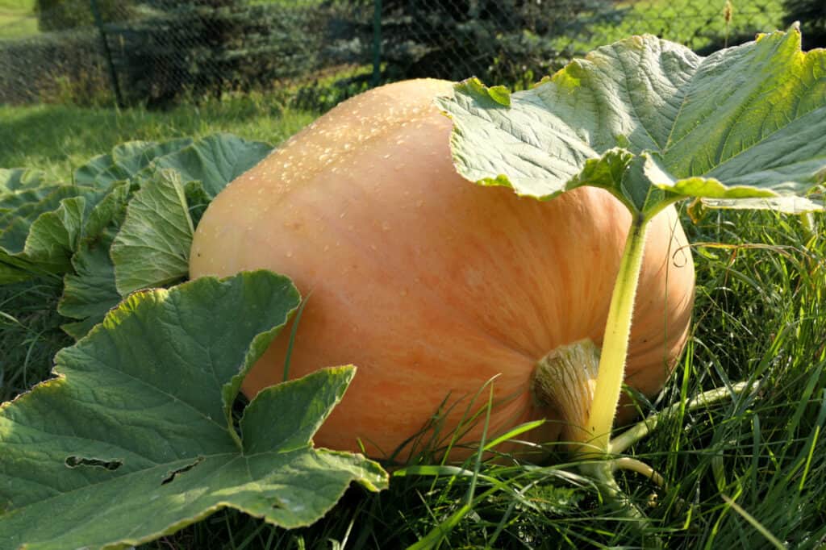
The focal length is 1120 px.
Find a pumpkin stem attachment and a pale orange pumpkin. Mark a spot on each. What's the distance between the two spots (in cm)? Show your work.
Pumpkin stem attachment: at (569, 385), depth ~ 109.7 cm
Pale orange pumpkin: at (434, 274), depth ~ 106.7 cm
Difference in the image plane ~ 17.2 cm
Depth difference = 109.7 - 106.7 = 3.0 cm
Distance = sqrt(difference in the image plane**2 + depth difference**2) = sqrt(17.2**2 + 3.0**2) = 17.5 cm
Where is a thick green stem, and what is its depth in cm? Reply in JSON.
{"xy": [616, 338], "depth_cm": 103.5}
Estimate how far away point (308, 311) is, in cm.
109.3
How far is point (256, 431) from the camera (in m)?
1.01
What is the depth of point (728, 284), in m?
1.39
